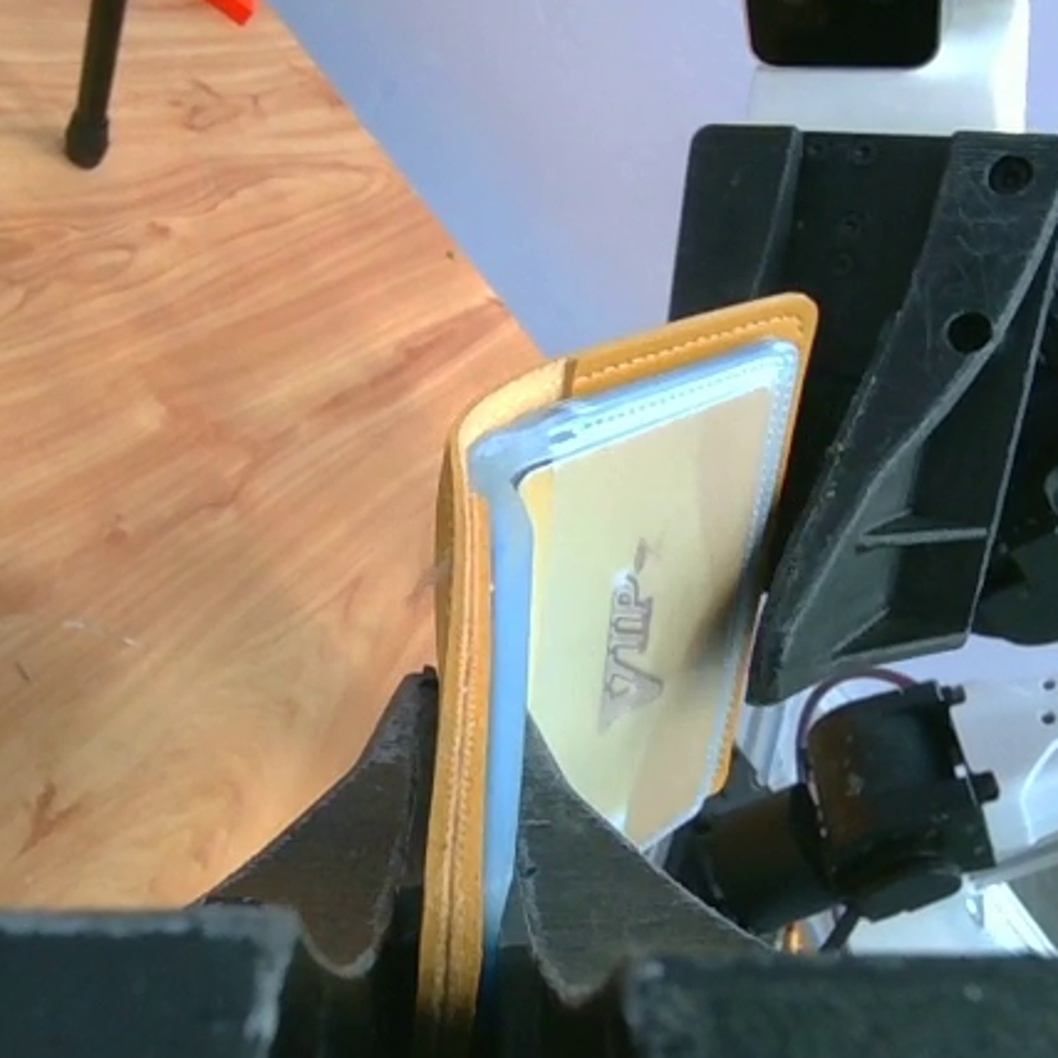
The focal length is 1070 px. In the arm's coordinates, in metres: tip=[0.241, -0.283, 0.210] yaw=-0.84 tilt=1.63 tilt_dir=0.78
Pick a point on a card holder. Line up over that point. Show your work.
Card holder: pixel (613, 472)
Going straight down, the gripper lands at: (465, 713)
Error right in the picture ≈ -0.004 m
Error up in the picture ≈ 0.017 m
Picture right, in the arm's axes = (cos(yaw), sin(yaw)) = (cos(-0.84), sin(-0.84)) = (0.667, -0.745)
Picture up, in the arm's axes = (-sin(yaw), cos(yaw)) = (0.745, 0.667)
Move = error right × picture right + error up × picture up = -0.004 × (0.667, -0.745) + 0.017 × (0.745, 0.667) = (0.010, 0.014) m
Goal = tip + move = (0.241, -0.283) + (0.010, 0.014) = (0.251, -0.269) m
Length of the move = √(0.010² + 0.014²) = 0.017 m
Lined up already (within 0.02 m)? 0.017 < 0.02, so yes
